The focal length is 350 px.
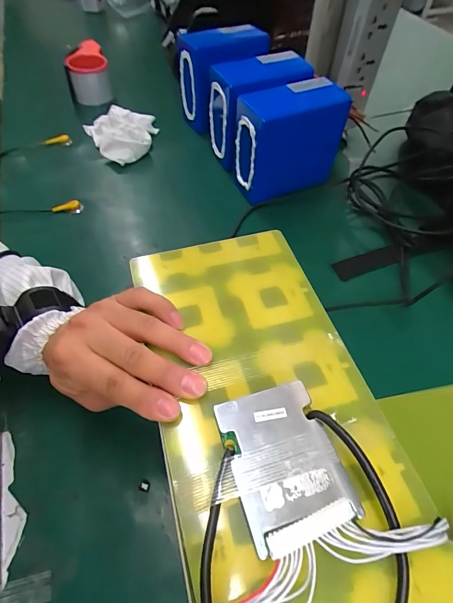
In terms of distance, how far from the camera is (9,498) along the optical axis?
12.44 inches

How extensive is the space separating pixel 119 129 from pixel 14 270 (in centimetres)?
38.8

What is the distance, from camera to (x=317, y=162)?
60.2 cm

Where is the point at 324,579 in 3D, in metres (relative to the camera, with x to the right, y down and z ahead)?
(0.050, 0.141, 0.176)

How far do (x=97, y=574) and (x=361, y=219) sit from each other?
55.4 centimetres

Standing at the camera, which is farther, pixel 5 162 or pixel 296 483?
pixel 5 162

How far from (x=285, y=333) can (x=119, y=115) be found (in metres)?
0.618

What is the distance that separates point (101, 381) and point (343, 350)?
16.9cm

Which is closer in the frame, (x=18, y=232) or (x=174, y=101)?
(x=18, y=232)

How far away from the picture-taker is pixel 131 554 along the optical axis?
0.299 meters

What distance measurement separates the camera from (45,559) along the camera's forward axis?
11.48 inches

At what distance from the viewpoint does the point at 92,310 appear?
0.251 meters

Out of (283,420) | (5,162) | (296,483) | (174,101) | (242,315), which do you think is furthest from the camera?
(174,101)

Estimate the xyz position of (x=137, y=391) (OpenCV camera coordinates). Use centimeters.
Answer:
(-5.6, 5.7, 21.7)

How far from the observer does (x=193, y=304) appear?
0.896 ft

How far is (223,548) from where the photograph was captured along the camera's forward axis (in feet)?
0.600

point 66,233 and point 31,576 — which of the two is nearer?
point 31,576

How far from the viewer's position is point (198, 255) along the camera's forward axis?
30.4 centimetres

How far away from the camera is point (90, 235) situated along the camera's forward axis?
20.92 inches

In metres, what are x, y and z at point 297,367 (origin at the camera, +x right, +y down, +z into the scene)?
(0.050, 0.047, 0.244)

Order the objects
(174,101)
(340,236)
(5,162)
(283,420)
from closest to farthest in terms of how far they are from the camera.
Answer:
(283,420), (340,236), (5,162), (174,101)

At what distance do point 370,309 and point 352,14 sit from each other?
485 millimetres

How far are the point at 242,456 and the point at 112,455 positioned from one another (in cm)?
19.9
